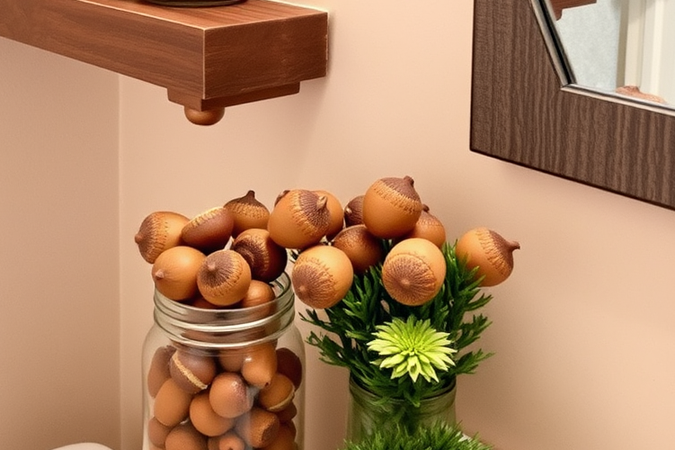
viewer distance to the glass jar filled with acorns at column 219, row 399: 95 centimeters
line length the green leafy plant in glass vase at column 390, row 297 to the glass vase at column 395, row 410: 7 centimeters
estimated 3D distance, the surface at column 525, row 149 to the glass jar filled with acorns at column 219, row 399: 25 centimeters
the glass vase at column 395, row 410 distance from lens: 93 centimeters
